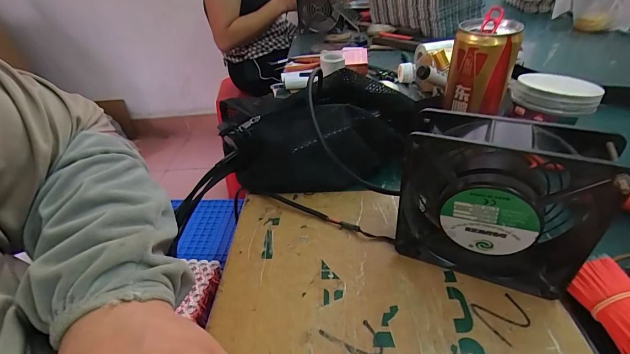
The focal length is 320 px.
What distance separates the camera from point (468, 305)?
9.40 inches

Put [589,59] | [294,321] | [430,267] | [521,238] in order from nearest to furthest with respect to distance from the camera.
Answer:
1. [521,238]
2. [294,321]
3. [430,267]
4. [589,59]

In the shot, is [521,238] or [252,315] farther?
[252,315]

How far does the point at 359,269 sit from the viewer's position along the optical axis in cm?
27.0

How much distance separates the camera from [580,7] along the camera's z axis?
737 millimetres

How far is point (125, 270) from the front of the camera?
205 millimetres

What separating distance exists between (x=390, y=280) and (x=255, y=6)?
1.106 metres

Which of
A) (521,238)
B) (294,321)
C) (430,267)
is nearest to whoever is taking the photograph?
(521,238)

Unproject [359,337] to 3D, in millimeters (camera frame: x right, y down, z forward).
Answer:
(31, 112, 226)

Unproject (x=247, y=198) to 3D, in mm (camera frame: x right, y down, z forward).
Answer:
(-74, 24, 353)

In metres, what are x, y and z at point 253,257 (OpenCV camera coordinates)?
(-0.055, 0.072, 0.289)

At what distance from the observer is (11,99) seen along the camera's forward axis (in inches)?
8.82

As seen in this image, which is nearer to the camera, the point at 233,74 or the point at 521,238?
the point at 521,238

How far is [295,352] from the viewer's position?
0.222 metres

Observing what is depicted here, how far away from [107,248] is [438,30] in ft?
2.802

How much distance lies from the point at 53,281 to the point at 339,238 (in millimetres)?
208

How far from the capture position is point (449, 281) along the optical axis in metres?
0.256

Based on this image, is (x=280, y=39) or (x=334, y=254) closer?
(x=334, y=254)

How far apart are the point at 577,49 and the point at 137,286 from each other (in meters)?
0.996

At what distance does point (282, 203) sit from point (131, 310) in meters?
0.175

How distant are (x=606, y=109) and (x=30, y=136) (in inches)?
25.92

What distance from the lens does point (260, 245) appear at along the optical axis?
299mm

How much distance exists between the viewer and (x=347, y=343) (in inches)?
8.80
